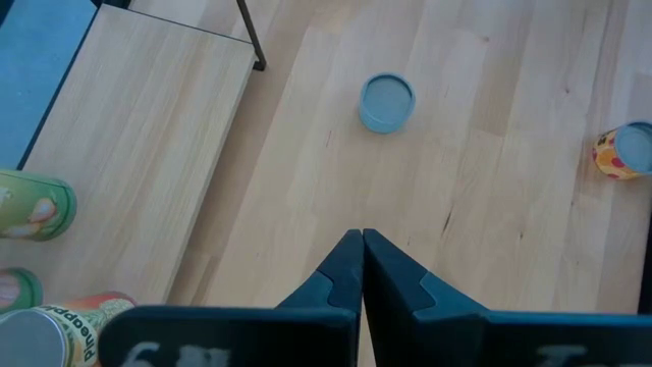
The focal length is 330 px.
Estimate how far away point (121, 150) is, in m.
0.360
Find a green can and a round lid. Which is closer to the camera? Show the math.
Green can: at (37, 197), depth: about 30.4 cm
Round lid: at (635, 133), depth: about 38.1 cm
Compare the depths: 30.4 < 38.1
Answer: green can
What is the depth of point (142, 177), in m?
0.354
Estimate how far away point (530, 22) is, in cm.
44.2
